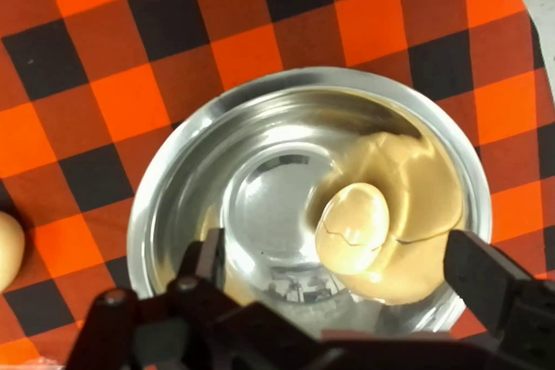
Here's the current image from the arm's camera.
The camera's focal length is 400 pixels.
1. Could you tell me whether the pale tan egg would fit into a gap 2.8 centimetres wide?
no
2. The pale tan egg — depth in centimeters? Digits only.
27.2
